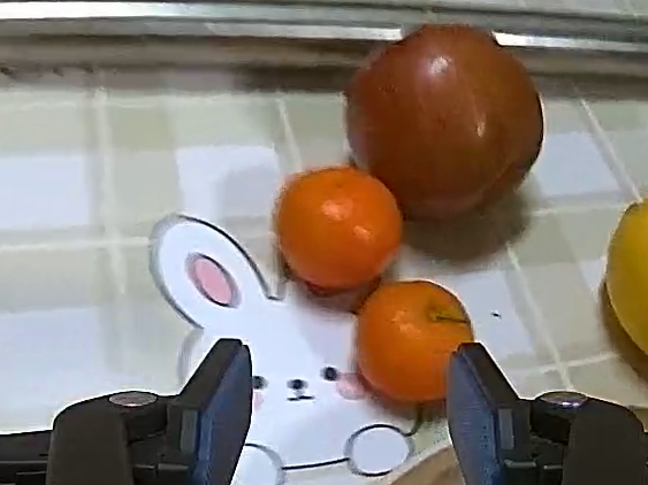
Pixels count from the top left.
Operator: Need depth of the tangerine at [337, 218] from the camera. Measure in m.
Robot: 0.246 m
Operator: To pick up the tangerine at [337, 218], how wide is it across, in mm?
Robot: 37 mm
